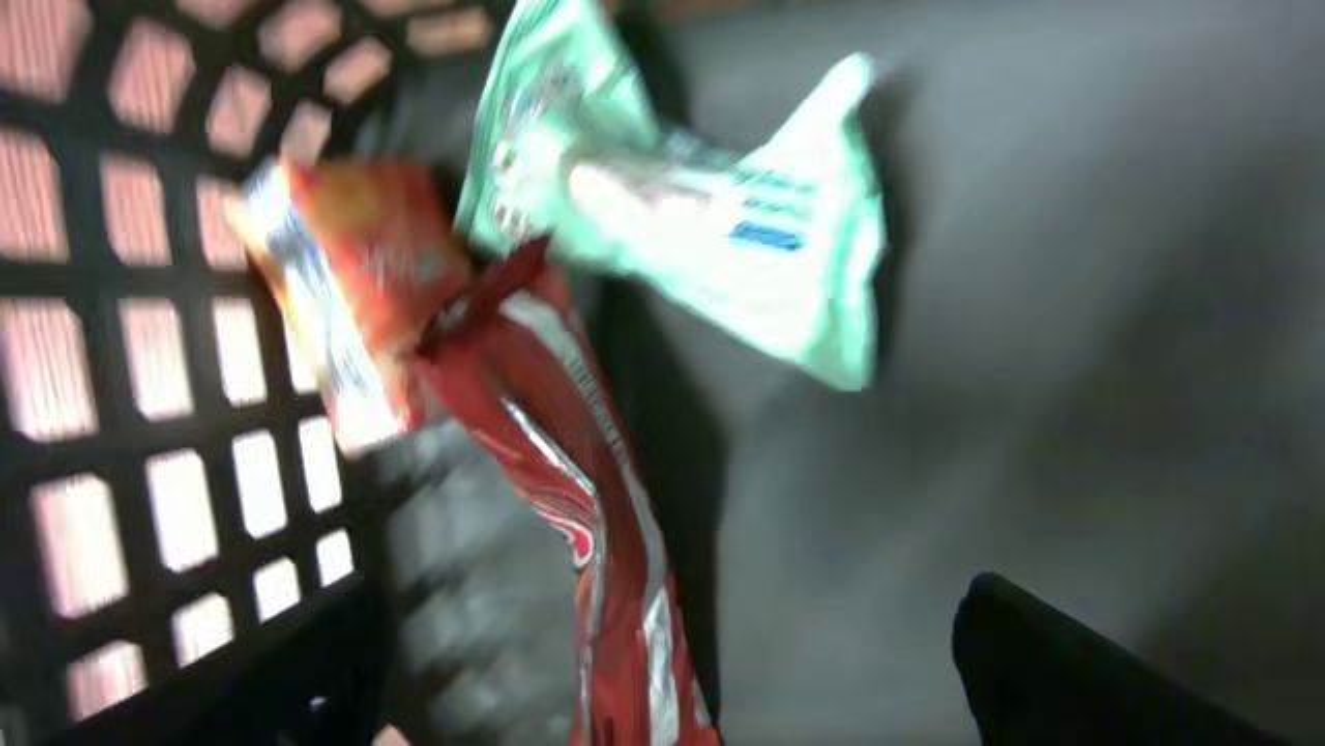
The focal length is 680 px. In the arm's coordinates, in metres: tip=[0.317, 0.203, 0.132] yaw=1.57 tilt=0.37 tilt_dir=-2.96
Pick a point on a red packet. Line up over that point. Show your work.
Red packet: at (564, 461)
Going straight down, the gripper lands at: (690, 446)
Offset right in the picture ≈ -0.029 m
Offset up in the picture ≈ 0.006 m, ignoring height (the point only appears below the landing spot because of the viewpoint)
Picture right, in the arm's axes = (cos(yaw), sin(yaw)) = (cos(1.57), sin(1.57)) = (0.001, 1.000)
Picture up, in the arm's axes = (-sin(yaw), cos(yaw)) = (-1.000, 0.001)
Move = offset right * picture right + offset up * picture up = -0.029 * (0.001, 1.000) + 0.006 * (-1.000, 0.001) = (-0.006, -0.029) m
Goal = tip + move = (0.317, 0.203) + (-0.006, -0.029) = (0.311, 0.174) m
Distance to move = sqrt((-0.006)^2 + (-0.029)^2) = 0.030 m
Already lined up (within 0.02 m)? 0.030 >= 0.02, so no
